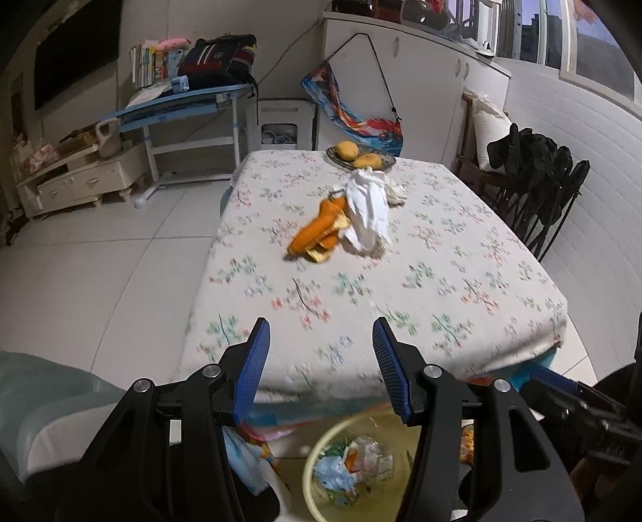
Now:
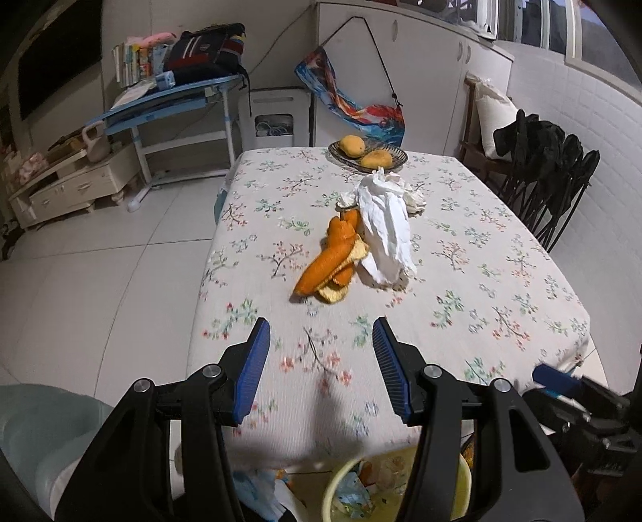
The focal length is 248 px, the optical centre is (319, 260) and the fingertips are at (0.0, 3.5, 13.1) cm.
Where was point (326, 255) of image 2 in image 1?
[315, 223]
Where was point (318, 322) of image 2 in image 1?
[305, 275]
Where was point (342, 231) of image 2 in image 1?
[329, 208]
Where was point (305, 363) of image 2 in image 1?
[292, 304]
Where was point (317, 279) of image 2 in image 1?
[305, 240]
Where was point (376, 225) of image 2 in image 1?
[359, 206]
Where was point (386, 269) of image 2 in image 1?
[365, 241]
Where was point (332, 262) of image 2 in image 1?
[318, 227]
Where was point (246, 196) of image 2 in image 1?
[252, 186]
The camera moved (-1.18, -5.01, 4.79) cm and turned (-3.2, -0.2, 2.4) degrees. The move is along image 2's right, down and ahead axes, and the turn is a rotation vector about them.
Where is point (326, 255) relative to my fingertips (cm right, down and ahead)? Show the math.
Match in image 1: (315, 223)
Lens distortion: small
With the camera's turn undone = (315, 223) rotated by (3.2, 0.2, -2.4) degrees = (314, 209)
Parallax in y = 209 − 255 = -46 px
Pixels from centre = 209 − 260 = -51 px
Depth = (focal length × move down − pixels from centre × move ahead) ÷ parallax = (248 × (-5.01) − (-51) × 4.79) ÷ (-46) = (-1242.48 − (-244.29)) ÷ (-46) = -998.19 ÷ (-46) = 21.7 cm
Right of the camera = (x − centre x) × depth ÷ focal length = (326 − 319) × 21.7 ÷ 248 = 0.6 cm
Down from the camera = (y − centre y) × depth ÷ focal length = (255 − 260) × 21.7 ÷ 248 = -0.4 cm
Offset = (right, down, depth) − fingertips = (0.6, -0.4, 21.7) − (0.0, 3.5, 13.1) = (0.6, -3.9, 8.6) cm
Between the fingers? no
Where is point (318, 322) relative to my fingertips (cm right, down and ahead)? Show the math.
Match in image 1: (305, 275)
Lens distortion: small
With the camera's turn undone = (305, 275) rotated by (3.2, 0.2, -2.4) degrees = (306, 262)
Parallax in y = 262 − 322 = -60 px
Pixels from centre = 262 − 260 = 2 px
Depth = (focal length × move down − pixels from centre × move ahead) ÷ parallax = (248 × (-5.01) − 2 × 4.79) ÷ (-60) = (-1242.48 − 9.58) ÷ (-60) = -1252.06 ÷ (-60) = 20.9 cm
Right of the camera = (x − centre x) × depth ÷ focal length = (318 − 319) × 20.9 ÷ 248 = -0.1 cm
Down from the camera = (y − centre y) × depth ÷ focal length = (322 − 260) × 20.9 ÷ 248 = 5.2 cm
Offset = (right, down, depth) − fingertips = (-0.1, 5.2, 20.9) − (0.0, 3.5, 13.1) = (-0.1, 1.7, 7.8) cm
Between the fingers? no
